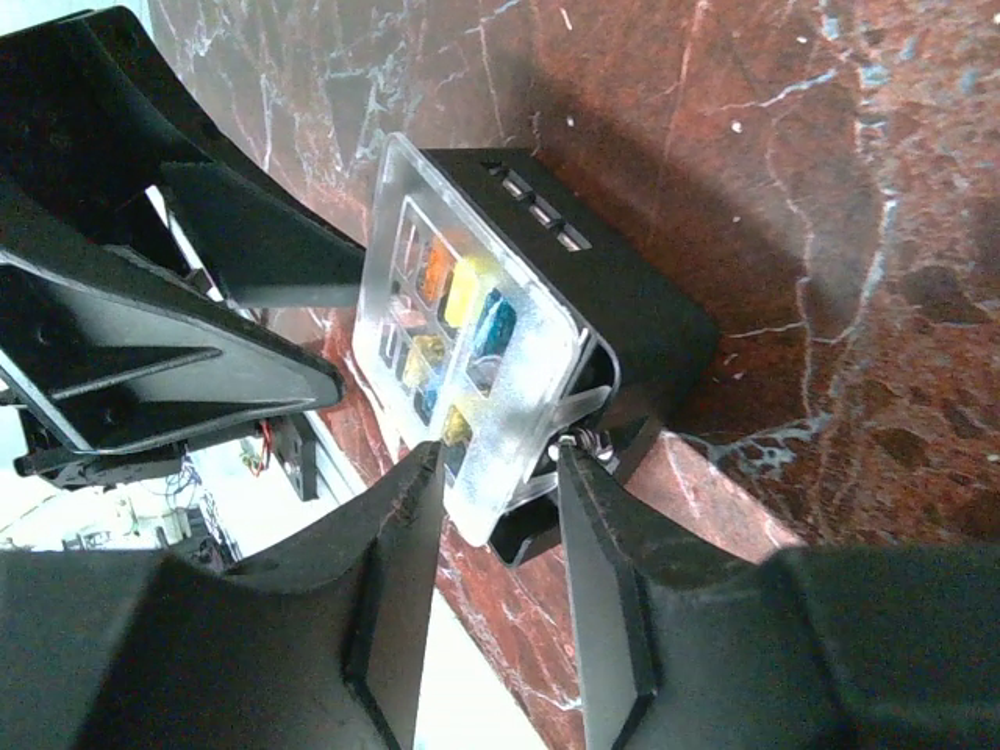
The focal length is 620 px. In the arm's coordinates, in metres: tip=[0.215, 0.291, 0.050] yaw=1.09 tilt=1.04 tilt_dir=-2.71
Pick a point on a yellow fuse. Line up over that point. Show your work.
Yellow fuse: at (463, 297)
Where the gripper would land: (491, 451)
Gap right in the image ≈ -0.014 m
Gap up in the image ≈ 0.036 m
Image right, in the arm's axes = (cos(yaw), sin(yaw)) = (cos(1.09), sin(1.09)) = (0.462, 0.887)
Image up, in the arm's axes = (-sin(yaw), cos(yaw)) = (-0.887, 0.462)
Move = gap right × image right + gap up × image up = -0.014 × (0.462, 0.887) + 0.036 × (-0.887, 0.462) = (-0.038, 0.004) m
New position = tip + move = (0.215, 0.291) + (-0.038, 0.004) = (0.177, 0.295) m
Length of the move = √((-0.038)² + 0.004²) = 0.038 m
Lined up to begin with (within 0.02 m)? 0.038 ≥ 0.02, so no
